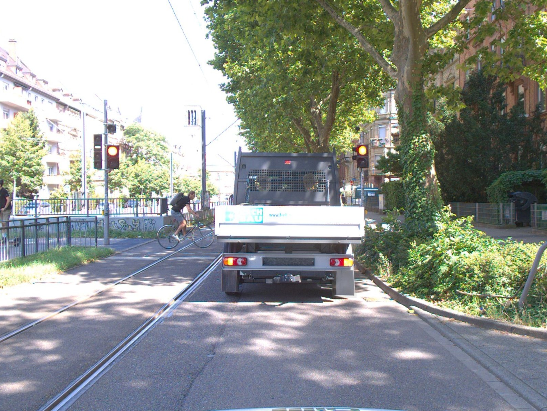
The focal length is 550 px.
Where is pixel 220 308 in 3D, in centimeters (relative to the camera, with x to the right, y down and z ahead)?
(-74, 137, 775)

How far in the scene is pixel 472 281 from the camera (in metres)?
7.35

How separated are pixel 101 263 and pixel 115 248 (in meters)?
3.80

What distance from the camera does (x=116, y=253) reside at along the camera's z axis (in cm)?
1534

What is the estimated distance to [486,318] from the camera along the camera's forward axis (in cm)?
647

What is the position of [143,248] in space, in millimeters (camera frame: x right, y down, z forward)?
(-4080, 1266, 17369)

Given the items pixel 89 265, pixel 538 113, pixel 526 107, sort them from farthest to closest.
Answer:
1. pixel 526 107
2. pixel 538 113
3. pixel 89 265

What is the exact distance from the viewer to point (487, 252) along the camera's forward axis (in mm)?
7639

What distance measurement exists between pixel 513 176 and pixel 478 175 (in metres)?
4.53

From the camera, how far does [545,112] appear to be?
30.4 m

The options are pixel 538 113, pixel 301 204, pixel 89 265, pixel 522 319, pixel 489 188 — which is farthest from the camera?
pixel 538 113

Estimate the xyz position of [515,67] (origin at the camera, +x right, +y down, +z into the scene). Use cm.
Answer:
(589, -320, 1327)

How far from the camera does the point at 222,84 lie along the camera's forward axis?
3144 cm

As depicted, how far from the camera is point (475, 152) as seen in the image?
25963mm

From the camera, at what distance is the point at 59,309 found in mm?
7800

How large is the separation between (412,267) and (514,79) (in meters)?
7.35

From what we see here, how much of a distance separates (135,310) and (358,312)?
3066 millimetres

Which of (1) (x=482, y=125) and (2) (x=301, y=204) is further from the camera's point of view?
(1) (x=482, y=125)

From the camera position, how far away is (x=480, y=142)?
25.9 m

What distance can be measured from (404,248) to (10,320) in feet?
22.8

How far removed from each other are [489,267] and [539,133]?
22.3 m

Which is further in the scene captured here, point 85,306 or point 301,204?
point 301,204

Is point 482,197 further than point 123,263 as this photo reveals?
Yes
